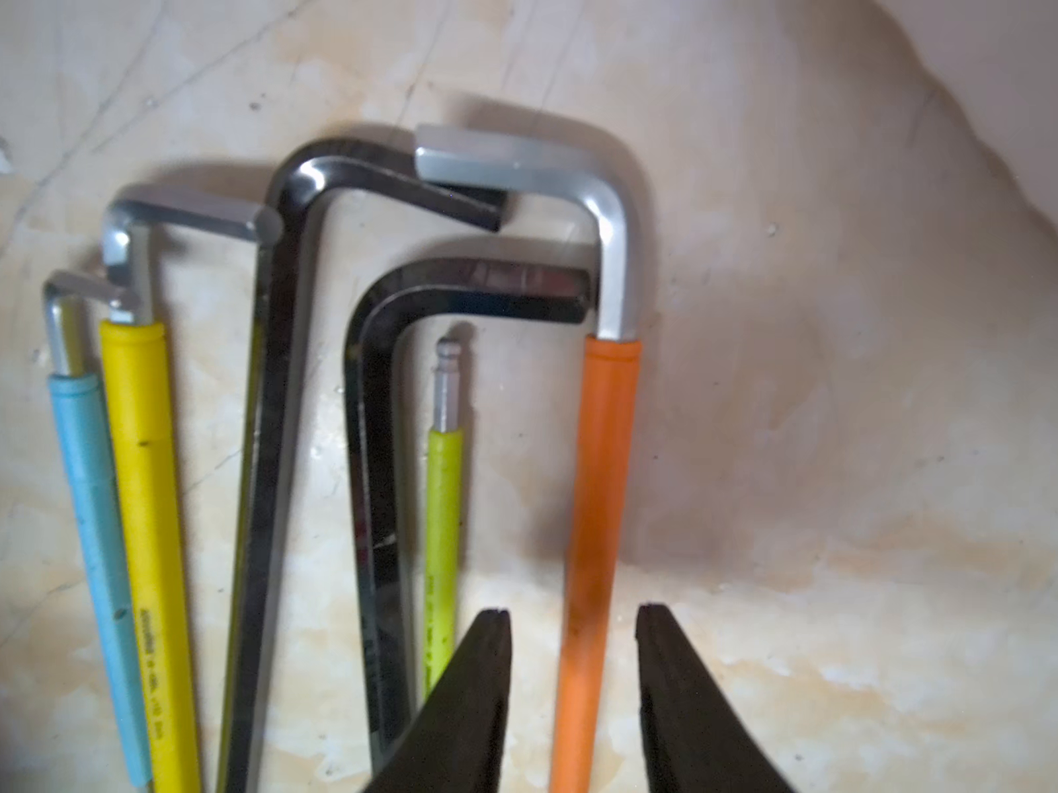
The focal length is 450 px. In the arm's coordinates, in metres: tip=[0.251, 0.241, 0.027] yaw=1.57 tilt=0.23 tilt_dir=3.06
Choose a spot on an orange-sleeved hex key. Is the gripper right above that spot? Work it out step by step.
Orange-sleeved hex key: at (468, 158)
Where the gripper would land: (567, 606)
Offset right in the image ≈ -0.018 m
Offset up in the image ≈ 0.089 m
Image right, in the arm's axes = (cos(yaw), sin(yaw)) = (cos(1.57), sin(1.57)) = (0.001, 1.000)
Image up, in the arm's axes = (-sin(yaw), cos(yaw)) = (-1.000, 0.001)
Move = offset right * image right + offset up * image up = -0.018 * (0.001, 1.000) + 0.089 * (-1.000, 0.001) = (-0.089, -0.018) m
Target = tip + move = (0.251, 0.241) + (-0.089, -0.018) = (0.162, 0.223) m
Distance to move = sqrt((-0.089)^2 + (-0.018)^2) = 0.091 m
Lined up (within 0.02 m)? 0.091 >= 0.02, so no
